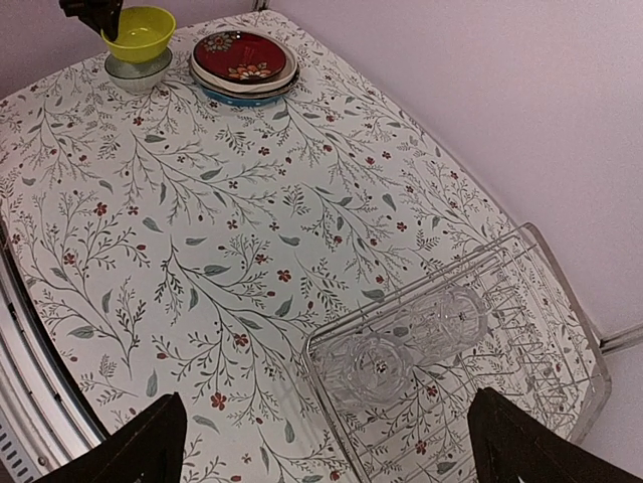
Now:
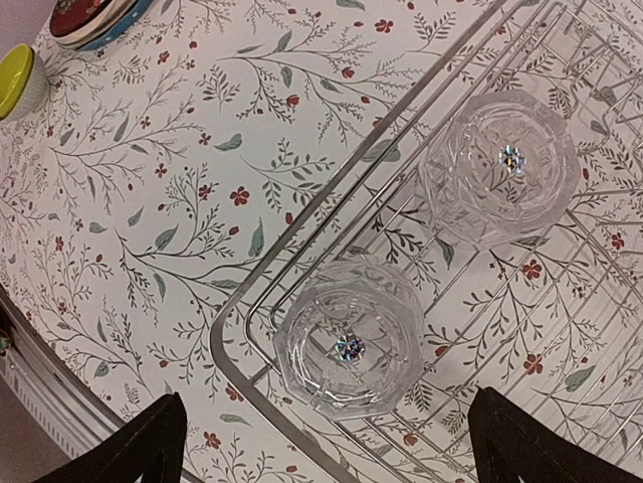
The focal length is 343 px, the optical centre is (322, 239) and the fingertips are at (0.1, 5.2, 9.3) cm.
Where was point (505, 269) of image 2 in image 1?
[418, 385]
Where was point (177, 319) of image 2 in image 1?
[195, 329]
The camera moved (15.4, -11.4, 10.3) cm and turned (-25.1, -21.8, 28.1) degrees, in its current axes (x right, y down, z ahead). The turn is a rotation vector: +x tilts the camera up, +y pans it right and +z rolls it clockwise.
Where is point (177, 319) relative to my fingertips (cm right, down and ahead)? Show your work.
In image 1: (195, 329)
Lens distortion: noticeable, but triangulation still works here
With the camera's turn undone = (195, 329) rotated by (25.1, 21.8, -28.1) degrees = (347, 194)
Disparity in x = 347 − 177 = 170 px
Pixels from centre = 347 − 322 = 25 px
Depth = (focal length × move right − pixels from centre × move ahead) / disparity = (343 × 15.4 − 25 × 10.3) / 170 = (5282.2 − 257.5) / 170 = 5024.7 / 170 = 29.6 cm
Right of the camera ≈ -13.6 cm
Down from the camera ≈ 7.4 cm
Offset = (right, down, depth) − fingertips = (-13.6, 7.4, 29.6) − (0.1, 5.2, 9.3) = (-13.7, 2.2, 20.3) cm
Between the fingers? no
